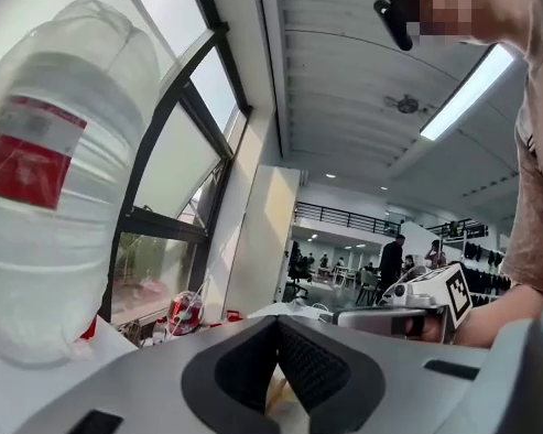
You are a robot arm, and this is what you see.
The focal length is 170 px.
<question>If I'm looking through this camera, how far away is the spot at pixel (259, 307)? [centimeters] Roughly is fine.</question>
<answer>129 cm</answer>
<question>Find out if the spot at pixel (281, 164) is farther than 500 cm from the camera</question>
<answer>no</answer>
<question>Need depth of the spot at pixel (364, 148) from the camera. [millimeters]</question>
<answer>2392 mm</answer>
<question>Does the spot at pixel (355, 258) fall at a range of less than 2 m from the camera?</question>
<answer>no</answer>
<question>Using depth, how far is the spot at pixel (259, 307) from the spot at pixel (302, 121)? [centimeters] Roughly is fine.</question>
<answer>241 cm</answer>
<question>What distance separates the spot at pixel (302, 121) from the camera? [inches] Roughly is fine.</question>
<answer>88 in</answer>
